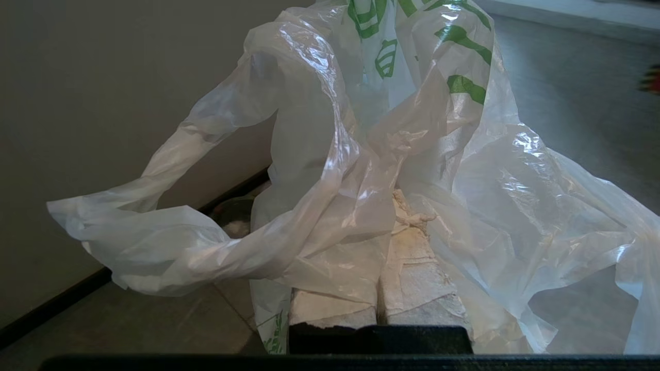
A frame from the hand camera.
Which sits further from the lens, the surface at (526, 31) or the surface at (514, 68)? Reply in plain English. It's the surface at (526, 31).
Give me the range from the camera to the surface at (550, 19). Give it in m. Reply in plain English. The camera is 2.11 meters from the surface at (550, 19).
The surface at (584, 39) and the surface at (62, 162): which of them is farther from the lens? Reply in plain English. The farther one is the surface at (584, 39).
